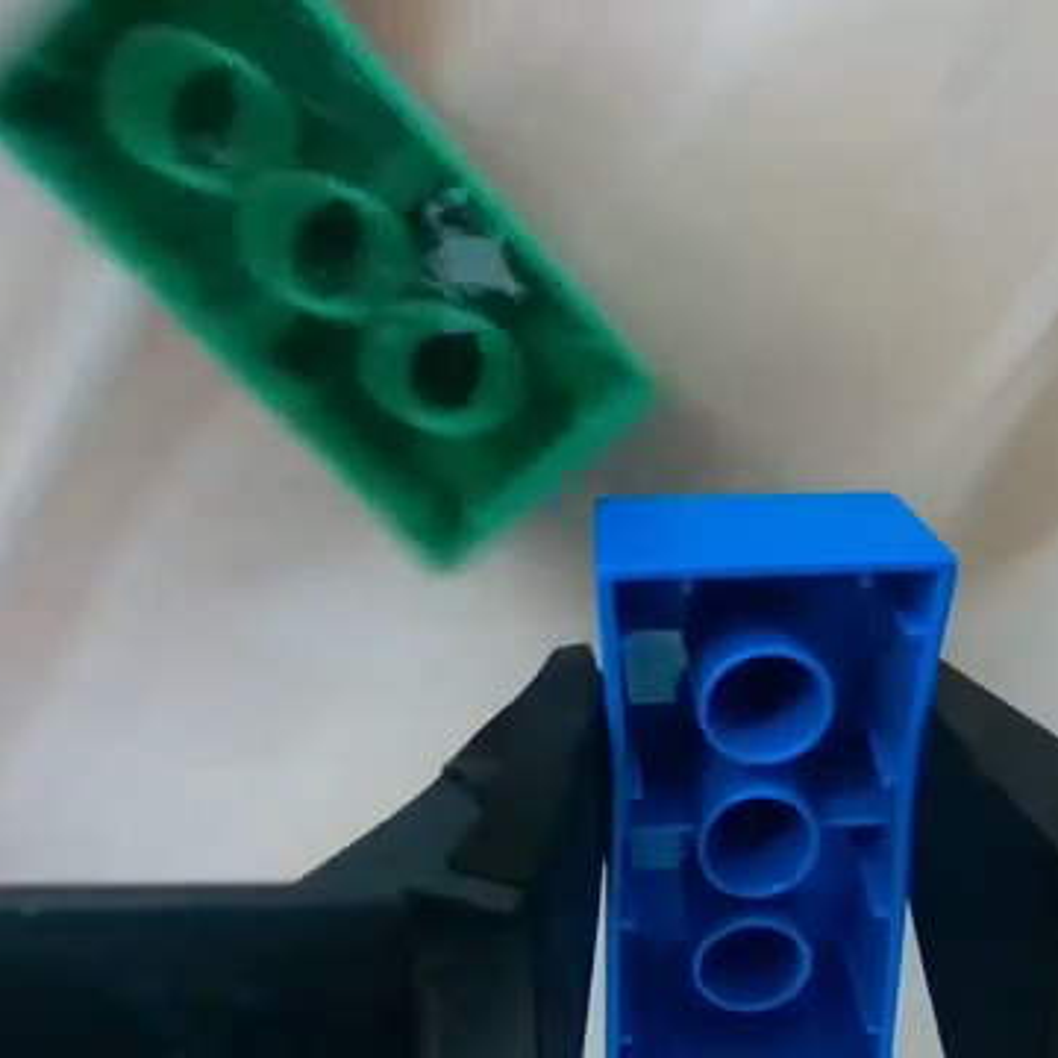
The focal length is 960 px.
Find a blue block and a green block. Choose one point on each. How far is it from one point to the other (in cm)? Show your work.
Blue block: pixel (736, 818), depth ≈ 9.7 cm
Green block: pixel (216, 119), depth ≈ 9.2 cm
Difference across the image ≈ 8.6 cm
Depth difference = 9.7 − 9.2 = 0.5 cm
Total distance = √(difference across the image² + depth difference²) = √(8.6² + 0.5²) = 8.6 cm
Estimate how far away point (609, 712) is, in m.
0.09
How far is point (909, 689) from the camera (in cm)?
8.7
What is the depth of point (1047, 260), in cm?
12.1
